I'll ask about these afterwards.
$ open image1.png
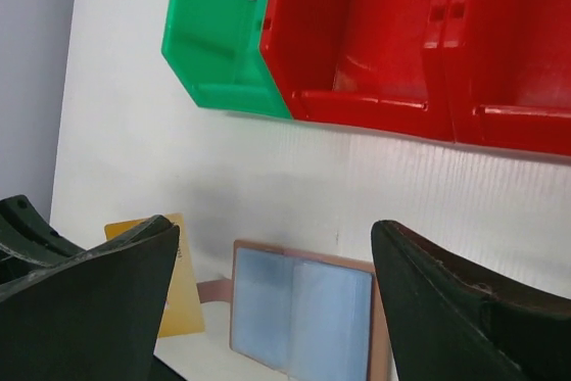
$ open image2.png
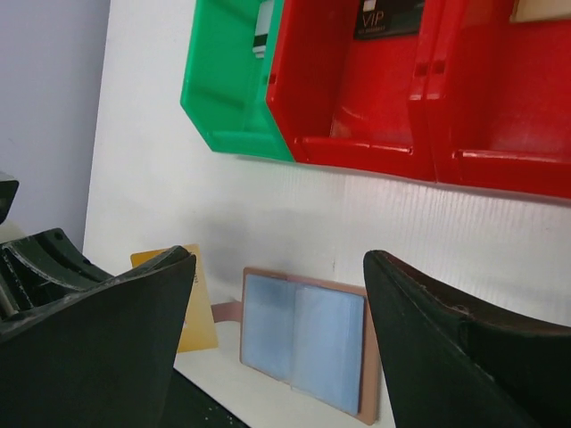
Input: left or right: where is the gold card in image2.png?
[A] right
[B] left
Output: [B] left
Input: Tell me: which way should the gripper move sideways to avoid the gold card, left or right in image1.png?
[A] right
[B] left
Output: [A] right
